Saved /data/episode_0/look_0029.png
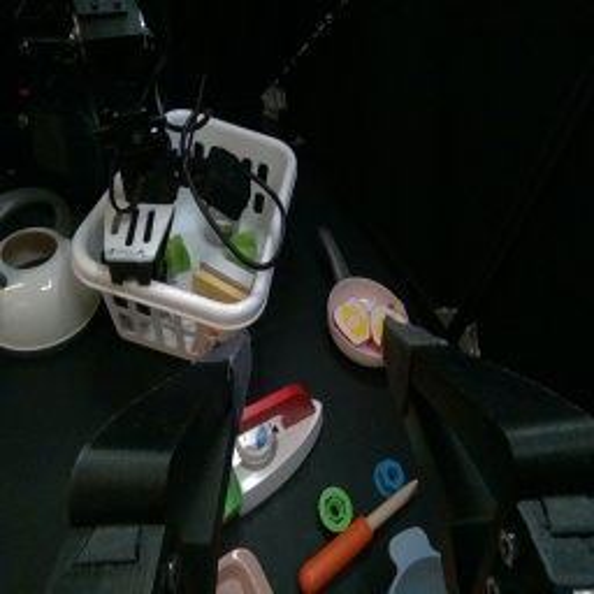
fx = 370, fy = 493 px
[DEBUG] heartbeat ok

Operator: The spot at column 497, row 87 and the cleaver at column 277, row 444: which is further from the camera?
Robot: The spot at column 497, row 87.
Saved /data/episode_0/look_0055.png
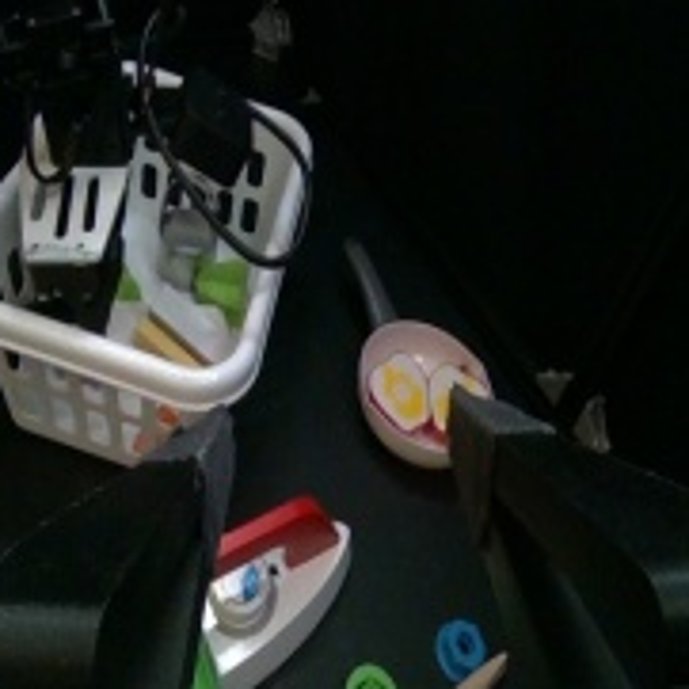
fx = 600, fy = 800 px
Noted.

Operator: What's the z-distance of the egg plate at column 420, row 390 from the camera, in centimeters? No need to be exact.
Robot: 49 cm.
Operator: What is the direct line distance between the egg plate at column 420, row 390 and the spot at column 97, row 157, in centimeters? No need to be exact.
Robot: 28 cm.
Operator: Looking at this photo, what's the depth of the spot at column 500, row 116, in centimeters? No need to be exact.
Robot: 57 cm.
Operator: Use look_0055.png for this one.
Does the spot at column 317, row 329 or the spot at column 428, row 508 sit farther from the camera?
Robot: The spot at column 317, row 329.
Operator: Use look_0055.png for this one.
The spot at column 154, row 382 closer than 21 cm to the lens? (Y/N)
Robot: N.
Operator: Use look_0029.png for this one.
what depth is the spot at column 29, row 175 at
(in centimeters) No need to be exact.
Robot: 59 cm.
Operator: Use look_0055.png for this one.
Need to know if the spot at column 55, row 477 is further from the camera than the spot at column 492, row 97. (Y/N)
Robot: N.
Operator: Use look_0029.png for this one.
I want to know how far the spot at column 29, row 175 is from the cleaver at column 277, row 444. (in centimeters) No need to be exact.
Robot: 54 cm.
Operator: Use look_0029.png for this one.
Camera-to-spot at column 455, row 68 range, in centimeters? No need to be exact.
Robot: 48 cm.
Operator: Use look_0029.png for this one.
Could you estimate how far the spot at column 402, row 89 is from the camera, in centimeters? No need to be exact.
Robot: 56 cm.
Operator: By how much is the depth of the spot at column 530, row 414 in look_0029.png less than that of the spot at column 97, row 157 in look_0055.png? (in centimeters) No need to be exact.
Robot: 29 cm.
